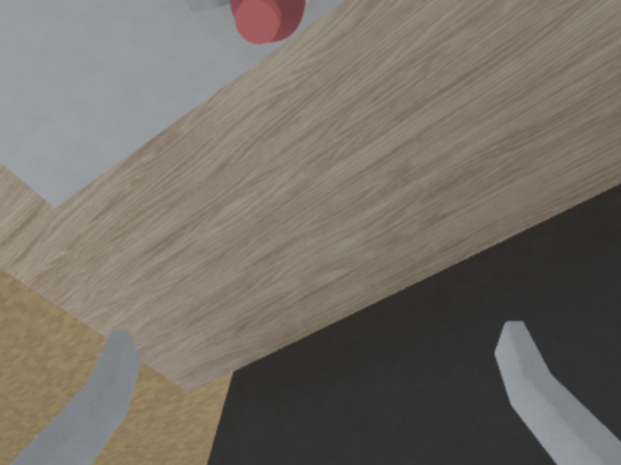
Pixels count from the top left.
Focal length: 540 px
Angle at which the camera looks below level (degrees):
49°
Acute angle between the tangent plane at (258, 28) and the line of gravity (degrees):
90°
